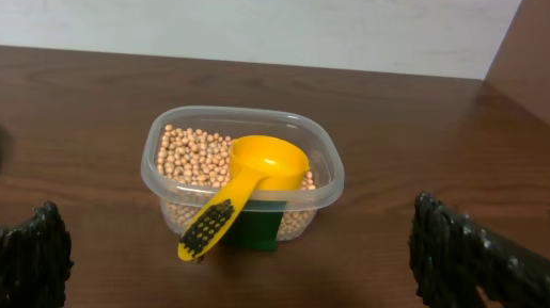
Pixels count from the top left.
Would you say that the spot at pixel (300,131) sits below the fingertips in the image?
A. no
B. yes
A. no

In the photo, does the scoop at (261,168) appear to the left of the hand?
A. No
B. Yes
A. No

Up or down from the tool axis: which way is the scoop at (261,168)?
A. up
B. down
B. down

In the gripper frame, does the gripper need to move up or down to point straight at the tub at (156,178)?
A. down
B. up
A. down

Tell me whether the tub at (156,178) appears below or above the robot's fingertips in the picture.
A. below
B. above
B. above

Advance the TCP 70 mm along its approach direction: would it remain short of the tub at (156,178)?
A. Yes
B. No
A. Yes

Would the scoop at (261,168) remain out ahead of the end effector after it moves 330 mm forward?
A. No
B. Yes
A. No

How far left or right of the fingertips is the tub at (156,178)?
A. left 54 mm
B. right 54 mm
A. left 54 mm

